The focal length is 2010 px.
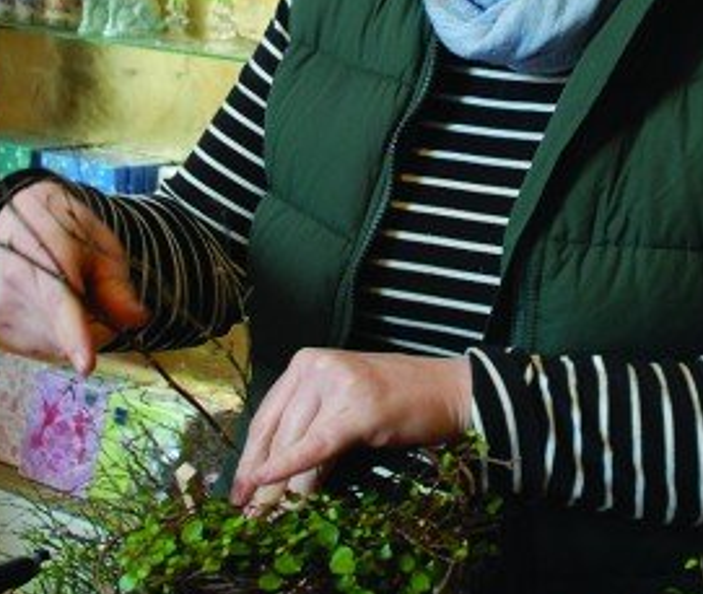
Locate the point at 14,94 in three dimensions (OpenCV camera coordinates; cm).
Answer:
(-61, -37, 362)

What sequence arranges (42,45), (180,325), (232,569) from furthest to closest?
(42,45) → (180,325) → (232,569)

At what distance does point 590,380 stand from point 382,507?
0.71 ft

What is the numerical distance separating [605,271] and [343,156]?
0.24m

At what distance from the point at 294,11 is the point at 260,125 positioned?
4.0 inches

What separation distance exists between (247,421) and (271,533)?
1.70ft

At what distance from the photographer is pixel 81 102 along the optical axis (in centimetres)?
356

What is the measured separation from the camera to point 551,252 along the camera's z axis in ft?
4.65

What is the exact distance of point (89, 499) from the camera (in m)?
1.15

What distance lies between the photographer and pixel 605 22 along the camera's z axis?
56.3 inches

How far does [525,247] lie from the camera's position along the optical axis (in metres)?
1.42

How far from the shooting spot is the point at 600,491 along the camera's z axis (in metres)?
1.26

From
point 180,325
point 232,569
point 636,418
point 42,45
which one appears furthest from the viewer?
point 42,45

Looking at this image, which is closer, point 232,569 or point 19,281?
point 232,569

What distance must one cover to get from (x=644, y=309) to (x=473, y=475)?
0.28 metres

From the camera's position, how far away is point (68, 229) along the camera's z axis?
1.42m

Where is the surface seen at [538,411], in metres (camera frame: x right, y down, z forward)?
(0.11, 0.07, 1.24)

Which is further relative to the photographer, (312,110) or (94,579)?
(312,110)

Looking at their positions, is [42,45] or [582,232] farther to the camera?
[42,45]

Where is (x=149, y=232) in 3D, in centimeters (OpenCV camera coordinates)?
(-16, -5, 157)

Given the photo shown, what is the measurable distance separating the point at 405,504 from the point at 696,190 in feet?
1.28

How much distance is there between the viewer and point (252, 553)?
1058 millimetres

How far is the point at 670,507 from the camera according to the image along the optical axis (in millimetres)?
1296
